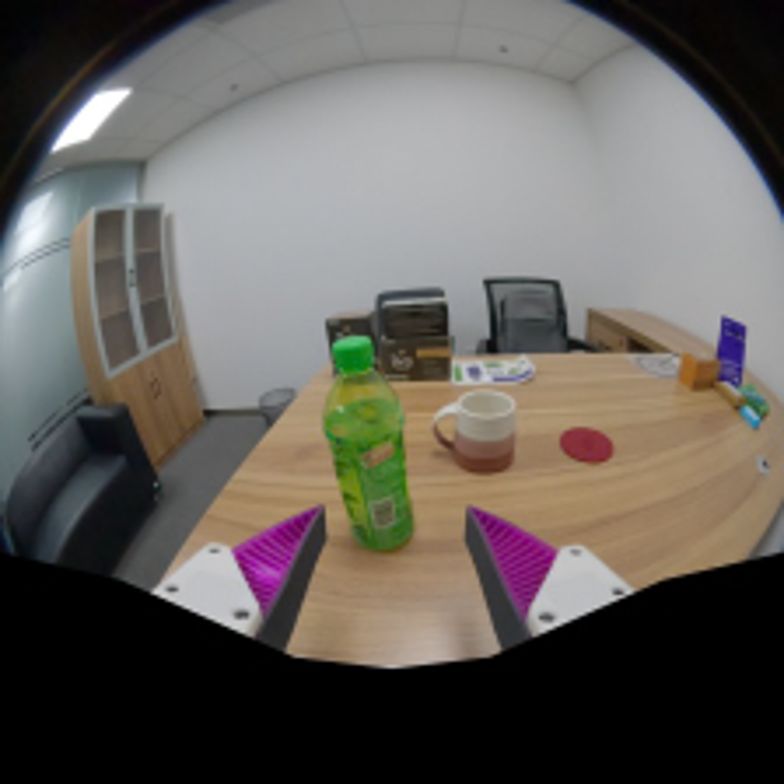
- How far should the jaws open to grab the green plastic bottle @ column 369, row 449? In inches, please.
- 2.1 inches
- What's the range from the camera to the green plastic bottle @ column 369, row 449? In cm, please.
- 21.2 centimeters
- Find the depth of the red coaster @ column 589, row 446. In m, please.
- 0.362 meters
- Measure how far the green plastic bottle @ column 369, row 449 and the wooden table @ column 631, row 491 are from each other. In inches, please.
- 12.6 inches
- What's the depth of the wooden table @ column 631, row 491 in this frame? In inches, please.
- 10.5 inches
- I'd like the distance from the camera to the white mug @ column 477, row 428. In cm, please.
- 33.4 centimeters
